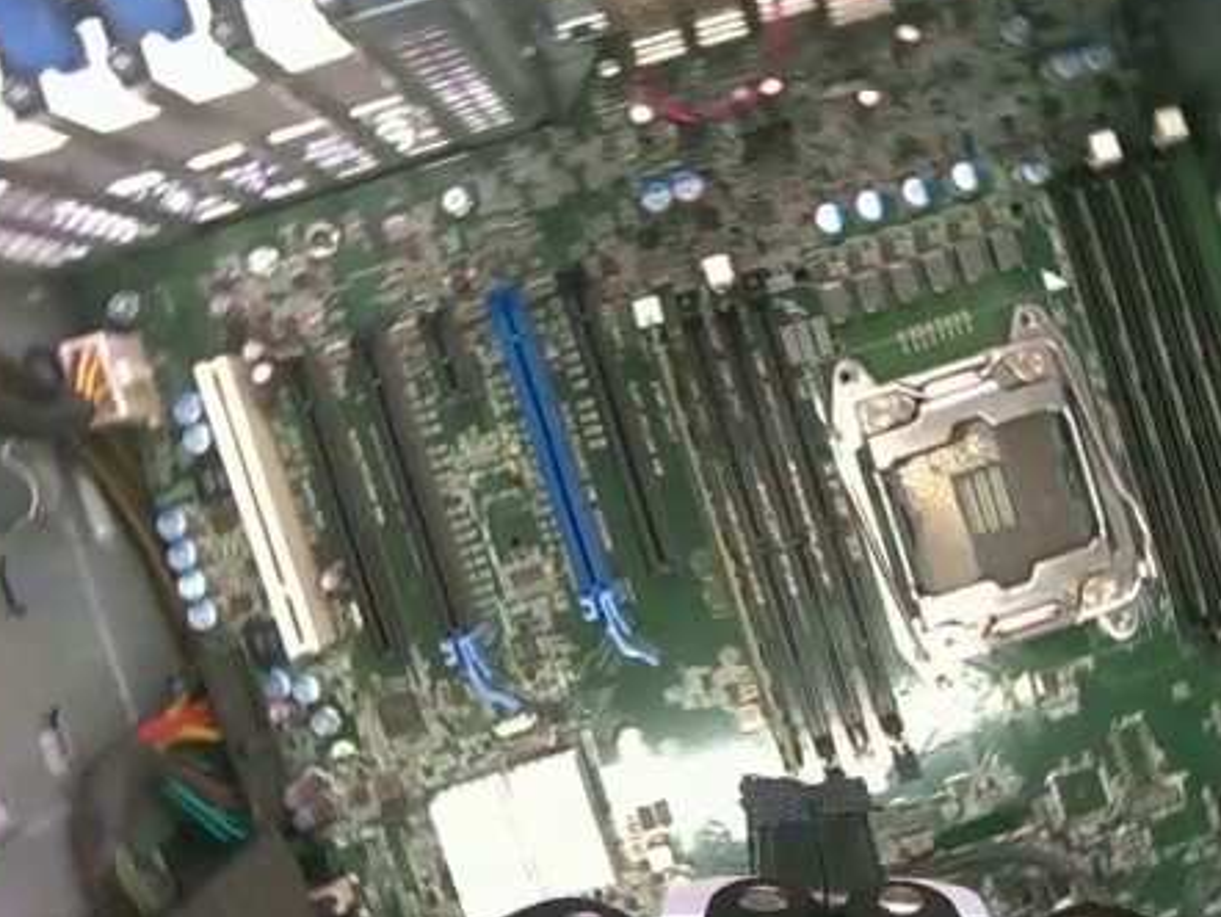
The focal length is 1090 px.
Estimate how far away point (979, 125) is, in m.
0.32
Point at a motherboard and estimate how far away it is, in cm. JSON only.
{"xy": [625, 457], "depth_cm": 30.8}
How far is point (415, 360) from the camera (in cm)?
31.4
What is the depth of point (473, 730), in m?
0.32
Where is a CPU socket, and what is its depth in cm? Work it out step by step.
Position in the image: (998, 512)
Edge pixels: (951, 366), (1035, 635)
Apparent span = √((1035 − 951)² + (635 − 366)²) = 282 px
Real span ≈ 8.2 cm
Distance from the camera = focal length × real span ÷ apparent span = 1090 × 8.2 ÷ 282 = 31.7 cm
